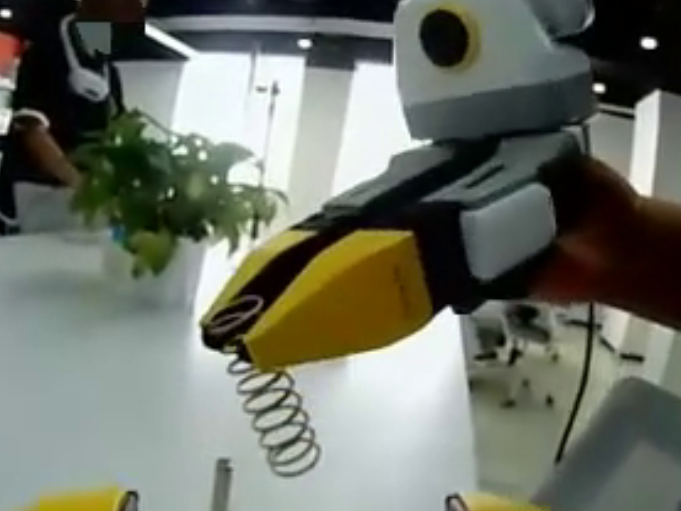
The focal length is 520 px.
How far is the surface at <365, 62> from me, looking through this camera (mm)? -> Approx. 5422 mm.
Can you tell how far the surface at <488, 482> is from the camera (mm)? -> Approx. 2114 mm.
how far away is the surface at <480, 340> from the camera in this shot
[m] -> Approx. 3.342 m.
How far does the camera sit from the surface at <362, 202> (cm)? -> Approx. 17.8 cm.
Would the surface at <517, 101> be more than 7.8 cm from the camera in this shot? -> Yes.
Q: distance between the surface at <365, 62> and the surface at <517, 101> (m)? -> Approx. 5.633 m.
